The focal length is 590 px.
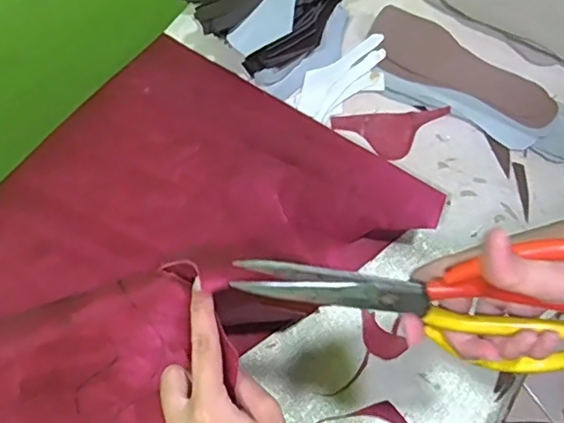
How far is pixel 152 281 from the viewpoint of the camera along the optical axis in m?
0.403

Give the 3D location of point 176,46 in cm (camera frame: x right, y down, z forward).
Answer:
(-13.8, -22.1, 78.3)

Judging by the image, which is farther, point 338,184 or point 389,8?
point 389,8

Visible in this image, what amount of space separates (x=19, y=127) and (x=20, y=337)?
92.6 centimetres

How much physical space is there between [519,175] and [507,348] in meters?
0.393

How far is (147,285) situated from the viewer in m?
0.405

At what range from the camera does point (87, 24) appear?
43.67 inches

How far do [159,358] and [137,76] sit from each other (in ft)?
1.485

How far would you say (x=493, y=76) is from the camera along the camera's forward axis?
0.722 m

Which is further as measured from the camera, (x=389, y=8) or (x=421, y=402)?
(x=389, y=8)

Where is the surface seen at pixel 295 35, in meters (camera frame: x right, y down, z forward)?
(0.017, -0.213, 0.701)

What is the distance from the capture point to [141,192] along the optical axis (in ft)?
2.321

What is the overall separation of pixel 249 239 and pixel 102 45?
2.229ft

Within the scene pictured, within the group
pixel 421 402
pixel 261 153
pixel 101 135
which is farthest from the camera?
pixel 101 135

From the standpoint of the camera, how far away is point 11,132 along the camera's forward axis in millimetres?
1253

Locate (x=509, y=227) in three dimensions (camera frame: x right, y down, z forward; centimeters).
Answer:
(25.5, 1.6, 65.3)

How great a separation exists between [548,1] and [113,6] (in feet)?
2.503

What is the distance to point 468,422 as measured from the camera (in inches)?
22.42

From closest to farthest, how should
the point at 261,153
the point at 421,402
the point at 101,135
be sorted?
the point at 421,402 → the point at 261,153 → the point at 101,135

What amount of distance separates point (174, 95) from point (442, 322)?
1.675 feet

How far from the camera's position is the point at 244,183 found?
26.78 inches

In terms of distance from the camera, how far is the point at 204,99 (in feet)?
2.411

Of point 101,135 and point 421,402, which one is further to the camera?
point 101,135
